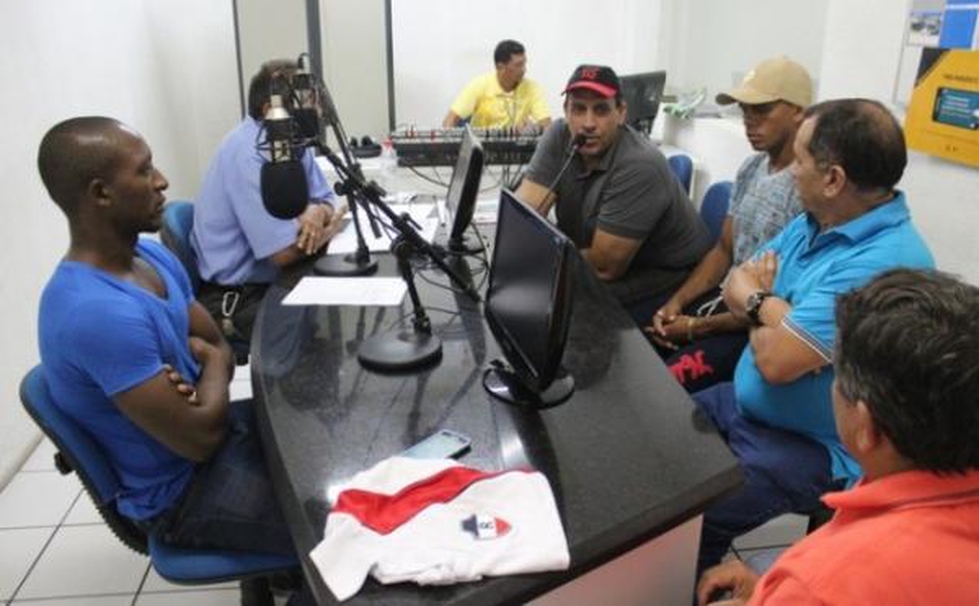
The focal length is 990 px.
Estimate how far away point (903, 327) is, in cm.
139.5
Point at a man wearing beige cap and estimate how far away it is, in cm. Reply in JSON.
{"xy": [741, 231], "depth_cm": 282.0}
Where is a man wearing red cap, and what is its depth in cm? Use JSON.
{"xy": [615, 196], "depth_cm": 295.1}
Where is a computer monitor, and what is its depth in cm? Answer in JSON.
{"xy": [529, 306], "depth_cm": 195.0}
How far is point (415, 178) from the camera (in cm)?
409.6
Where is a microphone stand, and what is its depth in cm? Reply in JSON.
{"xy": [403, 250], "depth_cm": 211.7}
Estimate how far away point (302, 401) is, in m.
2.055
